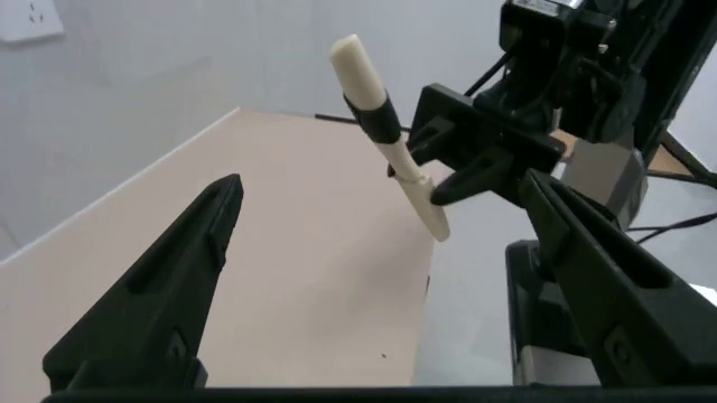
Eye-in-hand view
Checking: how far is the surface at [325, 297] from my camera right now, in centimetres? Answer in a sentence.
From the lens, the surface at [325, 297] is about 51.7 cm away.
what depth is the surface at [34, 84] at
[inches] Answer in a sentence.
The surface at [34, 84] has a depth from the camera of 20.8 in.
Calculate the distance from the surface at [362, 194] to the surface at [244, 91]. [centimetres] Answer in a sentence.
The distance separating the surface at [362, 194] and the surface at [244, 91] is roughly 61.6 cm.
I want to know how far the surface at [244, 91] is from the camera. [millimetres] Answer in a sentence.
Relative to the camera, the surface at [244, 91] sits at a depth of 1137 mm.
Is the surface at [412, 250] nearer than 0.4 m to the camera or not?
No.
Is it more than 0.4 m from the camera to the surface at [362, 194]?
Yes.
